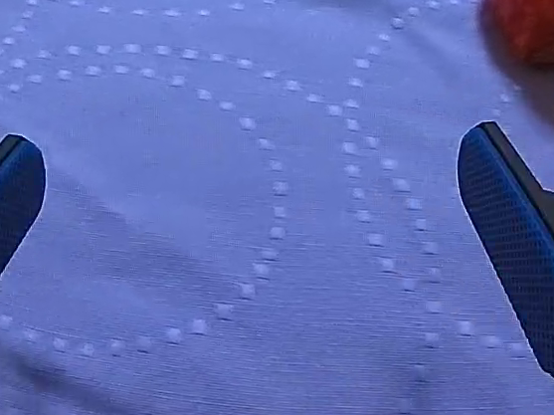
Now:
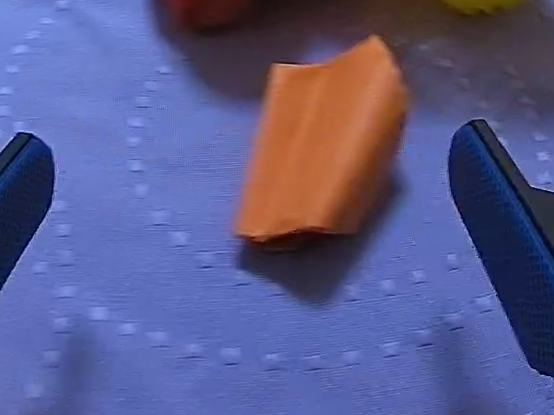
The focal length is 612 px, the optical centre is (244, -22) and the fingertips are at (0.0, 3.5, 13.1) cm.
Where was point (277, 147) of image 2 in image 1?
out of view
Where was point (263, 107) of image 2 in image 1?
out of view
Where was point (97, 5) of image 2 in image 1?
[432, 28]
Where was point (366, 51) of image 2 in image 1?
out of view
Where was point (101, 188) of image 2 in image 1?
[460, 209]
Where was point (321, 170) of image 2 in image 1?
out of view
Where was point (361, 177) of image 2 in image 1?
out of view
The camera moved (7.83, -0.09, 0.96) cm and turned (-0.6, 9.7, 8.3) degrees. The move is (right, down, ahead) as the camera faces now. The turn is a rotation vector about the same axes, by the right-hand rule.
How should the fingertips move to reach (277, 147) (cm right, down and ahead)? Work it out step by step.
Match in image 1: out of view, so can't triangulate
Depth by eye ≈ 14.4 cm
Right of the camera = (x - centre x) * depth / focal length = (277 - 244) * 14.4 / 612 = 0.8 cm
Down from the camera = (y - centre y) * depth / focal length = (147 - (-22)) * 14.4 / 612 = 4.0 cm
Offset = (right, down, depth) - fingertips = (0.8, 4.0, 14.4) - (0.0, 3.5, 13.1) = (0.8, 0.5, 1.3) cm
If I closed now, would that point be between the fingertips? maybe
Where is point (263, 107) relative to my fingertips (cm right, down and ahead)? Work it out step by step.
Match in image 1: out of view, so can't triangulate
Depth by eye ≈ 15.5 cm
Right of the camera = (x - centre x) * depth / focal length = (263 - 244) * 15.5 / 612 = 0.5 cm
Down from the camera = (y - centre y) * depth / focal length = (107 - (-22)) * 15.5 / 612 = 3.3 cm
Offset = (right, down, depth) - fingertips = (0.5, 3.3, 15.5) - (0.0, 3.5, 13.1) = (0.5, -0.2, 2.4) cm
If I closed now, would that point be between the fingertips? no
